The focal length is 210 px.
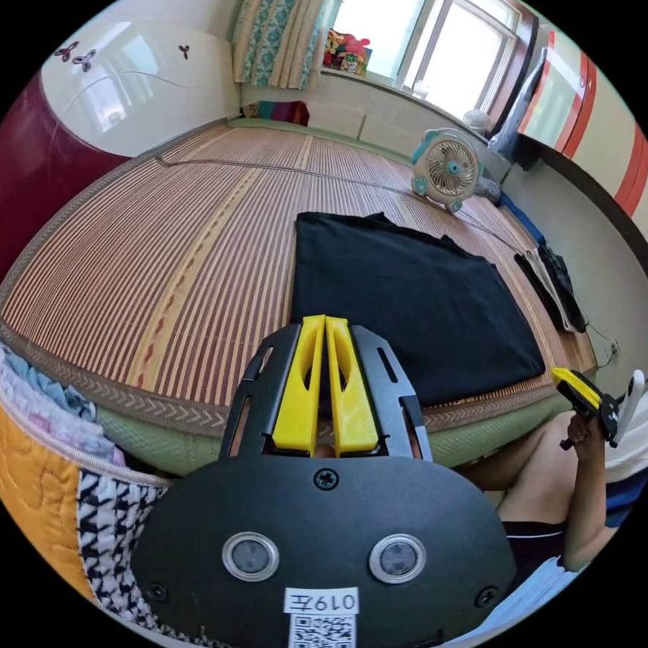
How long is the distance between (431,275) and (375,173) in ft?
2.351

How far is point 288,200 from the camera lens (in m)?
0.514

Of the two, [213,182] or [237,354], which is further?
[213,182]

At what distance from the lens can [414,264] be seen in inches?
17.84

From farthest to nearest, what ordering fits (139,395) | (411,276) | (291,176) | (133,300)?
(291,176) > (411,276) > (133,300) > (139,395)

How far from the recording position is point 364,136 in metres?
1.358

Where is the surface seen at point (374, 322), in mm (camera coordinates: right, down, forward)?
(83, -2, 343)

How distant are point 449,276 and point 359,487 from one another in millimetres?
559

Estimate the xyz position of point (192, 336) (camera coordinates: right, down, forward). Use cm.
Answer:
(-18.8, 1.9, 26.4)

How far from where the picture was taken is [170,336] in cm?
25.4

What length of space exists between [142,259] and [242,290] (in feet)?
0.766

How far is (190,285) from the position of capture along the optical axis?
30.7 centimetres

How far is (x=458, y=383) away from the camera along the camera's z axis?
0.334 metres

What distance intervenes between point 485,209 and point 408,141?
92.7cm

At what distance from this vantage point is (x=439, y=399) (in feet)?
1.032

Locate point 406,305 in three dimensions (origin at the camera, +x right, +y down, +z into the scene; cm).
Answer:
(15.9, -3.4, 38.3)

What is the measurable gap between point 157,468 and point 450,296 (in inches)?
25.79

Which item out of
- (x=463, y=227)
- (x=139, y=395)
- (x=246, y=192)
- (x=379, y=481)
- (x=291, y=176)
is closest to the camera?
(x=379, y=481)

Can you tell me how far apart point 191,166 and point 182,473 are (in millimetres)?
931

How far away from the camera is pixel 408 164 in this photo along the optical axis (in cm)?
126.9

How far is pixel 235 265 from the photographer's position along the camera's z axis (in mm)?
349

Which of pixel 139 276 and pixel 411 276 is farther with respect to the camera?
pixel 411 276

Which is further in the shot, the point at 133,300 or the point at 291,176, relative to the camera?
the point at 291,176
